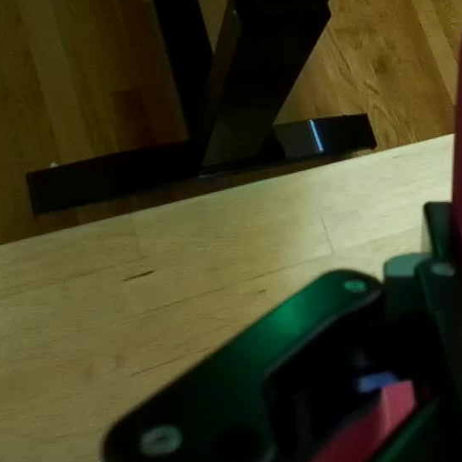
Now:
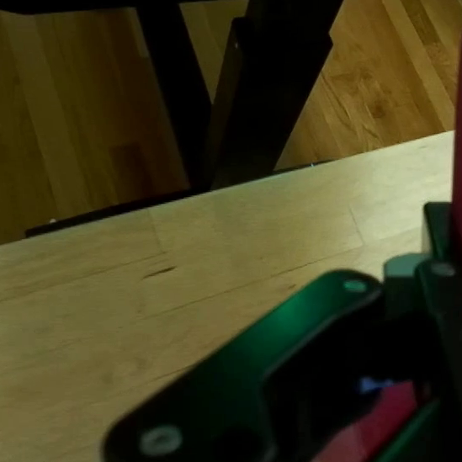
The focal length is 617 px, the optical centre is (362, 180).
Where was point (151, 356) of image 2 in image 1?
[128, 353]
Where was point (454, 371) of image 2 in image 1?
on the gripper
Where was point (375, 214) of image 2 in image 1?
[346, 222]
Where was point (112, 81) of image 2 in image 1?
[115, 24]
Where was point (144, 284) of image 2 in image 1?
[124, 286]
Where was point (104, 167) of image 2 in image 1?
[106, 113]
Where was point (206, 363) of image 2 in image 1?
on the gripper
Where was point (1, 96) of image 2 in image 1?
[3, 35]
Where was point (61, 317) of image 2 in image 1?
[47, 316]
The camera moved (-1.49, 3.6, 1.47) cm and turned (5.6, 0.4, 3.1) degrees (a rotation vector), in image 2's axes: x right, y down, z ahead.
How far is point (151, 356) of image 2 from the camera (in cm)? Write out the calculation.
Match in image 1: (128, 353)
Lens distortion: small
With the camera's turn undone = (128, 353) rotated by (-5.6, -0.4, -3.1) degrees = (127, 434)
Disparity in y = 434 − 356 = 78 px
Pixels from centre = 434 − 180 = 254 px
Depth = (focal length × move down − pixels from centre × move ahead) ÷ disparity = (617 × 3.6 − 254 × 1.47) ÷ 78 = (2221.2 − 373.38) ÷ 78 = 1847.82 ÷ 78 = 23.7 cm
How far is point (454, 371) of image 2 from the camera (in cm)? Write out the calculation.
Match in image 1: it moves with the camera, so can't triangulate
Estimated depth ≈ 9.0 cm
